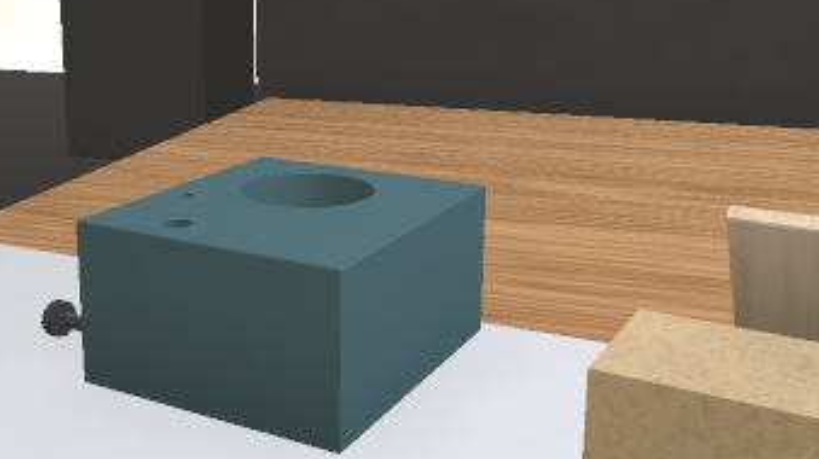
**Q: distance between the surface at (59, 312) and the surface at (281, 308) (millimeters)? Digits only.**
126

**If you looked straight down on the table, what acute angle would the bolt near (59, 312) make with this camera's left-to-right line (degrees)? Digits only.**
26

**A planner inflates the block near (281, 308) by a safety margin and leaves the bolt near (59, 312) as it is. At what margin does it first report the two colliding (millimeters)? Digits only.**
15

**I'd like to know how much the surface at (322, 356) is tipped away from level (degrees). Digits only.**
90

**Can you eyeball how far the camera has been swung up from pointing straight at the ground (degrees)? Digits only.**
73

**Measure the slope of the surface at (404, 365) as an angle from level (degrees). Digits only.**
90

